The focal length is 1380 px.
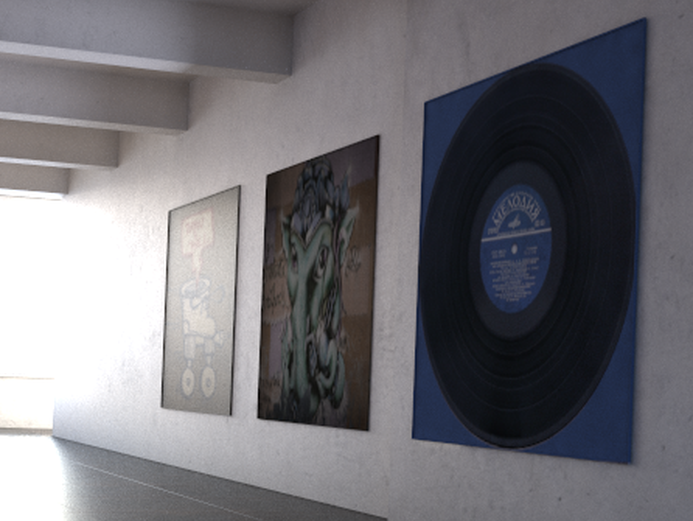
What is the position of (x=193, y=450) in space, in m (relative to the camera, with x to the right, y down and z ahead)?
(-1.51, 1.87, 13.44)

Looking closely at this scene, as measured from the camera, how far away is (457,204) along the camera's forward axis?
8304 millimetres

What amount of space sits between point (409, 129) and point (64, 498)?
11.9 ft

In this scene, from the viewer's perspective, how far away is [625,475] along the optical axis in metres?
6.58

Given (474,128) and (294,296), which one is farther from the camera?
(294,296)

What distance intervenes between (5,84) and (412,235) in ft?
20.5

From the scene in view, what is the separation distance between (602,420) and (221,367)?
6.49 m

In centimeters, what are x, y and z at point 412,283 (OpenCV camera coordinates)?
(41, 15, 880)

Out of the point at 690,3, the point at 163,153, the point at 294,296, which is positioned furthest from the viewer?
the point at 163,153

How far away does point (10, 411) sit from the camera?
71.7 feet

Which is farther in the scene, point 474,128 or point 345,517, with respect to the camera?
point 345,517

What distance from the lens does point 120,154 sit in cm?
1686

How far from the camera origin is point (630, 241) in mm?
6694

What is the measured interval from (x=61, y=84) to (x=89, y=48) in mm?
2958

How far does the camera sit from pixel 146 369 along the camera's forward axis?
598 inches

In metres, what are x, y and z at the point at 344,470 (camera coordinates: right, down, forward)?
(-0.02, 1.55, 10.10)

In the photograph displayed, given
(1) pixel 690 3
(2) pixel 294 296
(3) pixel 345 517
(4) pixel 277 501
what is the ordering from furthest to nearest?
1. (2) pixel 294 296
2. (4) pixel 277 501
3. (3) pixel 345 517
4. (1) pixel 690 3

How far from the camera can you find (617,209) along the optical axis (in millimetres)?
6810

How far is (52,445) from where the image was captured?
667 inches

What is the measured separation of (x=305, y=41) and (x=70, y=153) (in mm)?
6114

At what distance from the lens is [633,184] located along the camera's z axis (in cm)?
671

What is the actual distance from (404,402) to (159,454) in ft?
20.8
